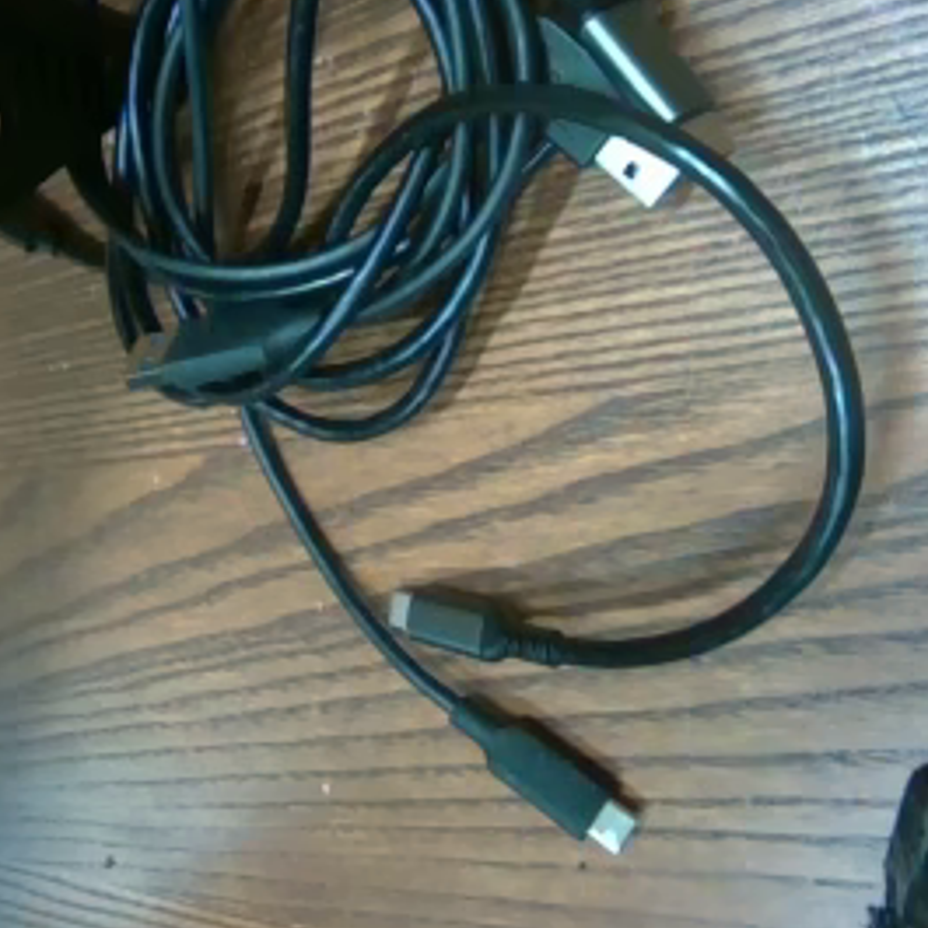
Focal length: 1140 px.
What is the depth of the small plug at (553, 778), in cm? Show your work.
True size ≈ 4.0 cm
Edge pixels: (460, 704), (628, 837)
Size in the image = √((628 − 460)² + (837 − 704)²) = 214 px
Depth = focal length × true size ÷ size in the image = 1140 × 4.0 ÷ 214 = 21.3 cm
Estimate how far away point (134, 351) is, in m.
0.265
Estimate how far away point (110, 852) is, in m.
0.323
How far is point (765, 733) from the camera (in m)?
0.196
